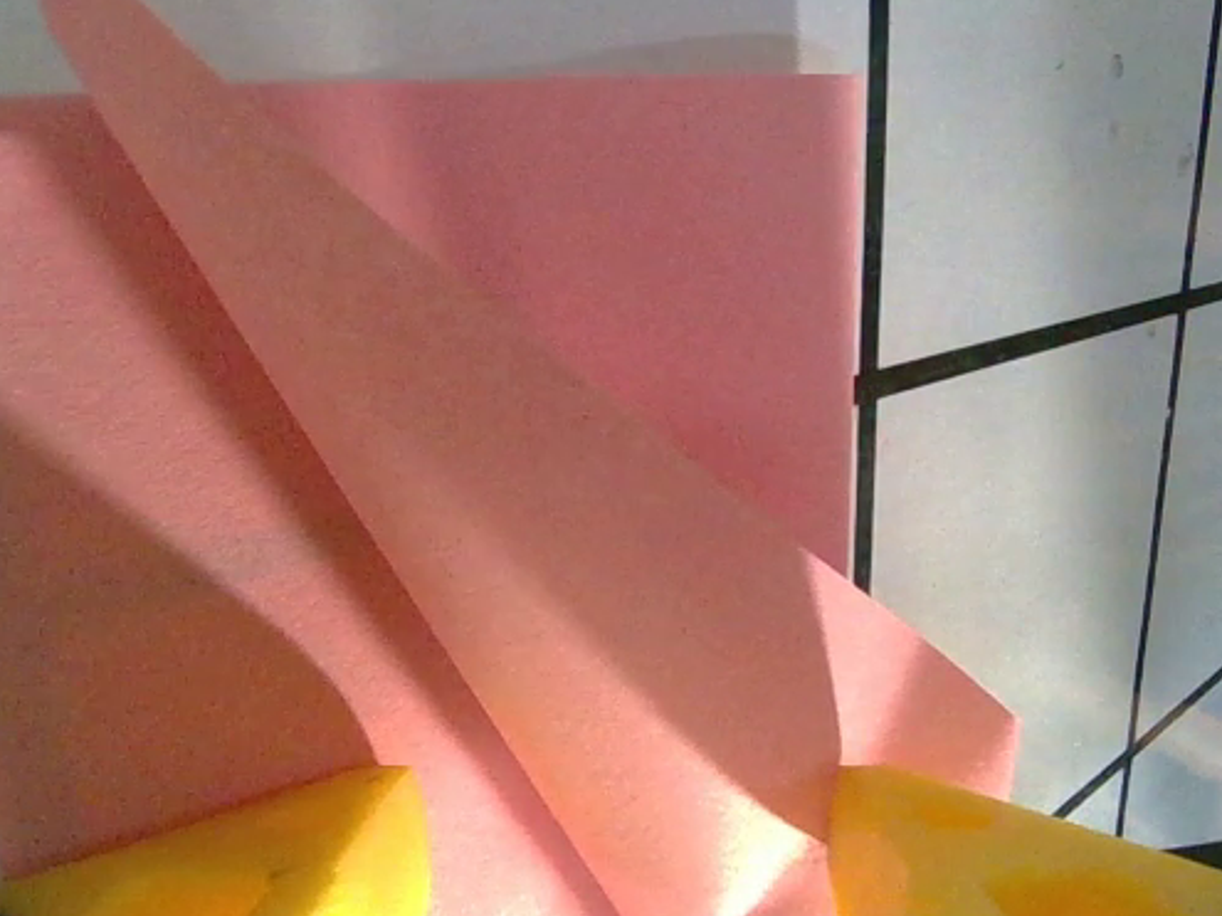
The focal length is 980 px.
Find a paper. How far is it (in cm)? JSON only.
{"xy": [112, 450], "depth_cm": 7.1}
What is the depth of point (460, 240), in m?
0.086
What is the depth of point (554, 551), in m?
0.087
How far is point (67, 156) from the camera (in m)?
0.066
